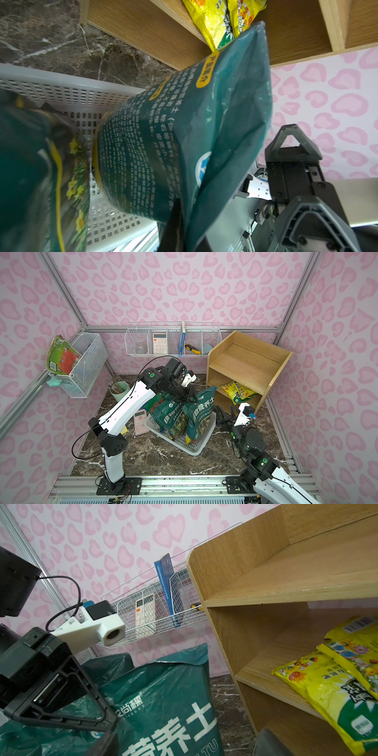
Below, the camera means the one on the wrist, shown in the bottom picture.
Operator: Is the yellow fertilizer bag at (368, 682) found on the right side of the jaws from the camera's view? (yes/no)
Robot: Yes.
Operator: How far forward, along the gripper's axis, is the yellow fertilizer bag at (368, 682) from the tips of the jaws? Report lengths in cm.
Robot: Approximately 9.0 centimetres.
